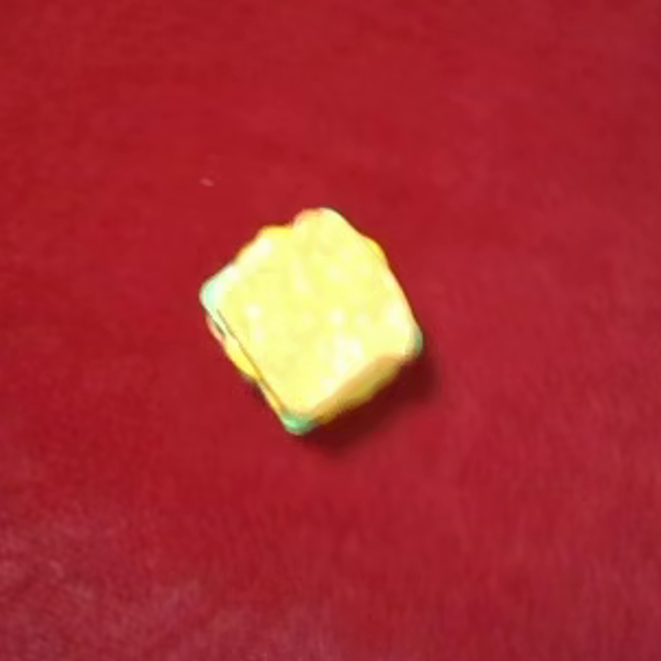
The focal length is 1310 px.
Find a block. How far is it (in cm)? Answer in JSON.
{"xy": [309, 311], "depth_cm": 39.9}
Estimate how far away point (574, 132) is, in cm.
46.0
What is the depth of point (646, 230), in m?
0.453
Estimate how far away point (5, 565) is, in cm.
39.4
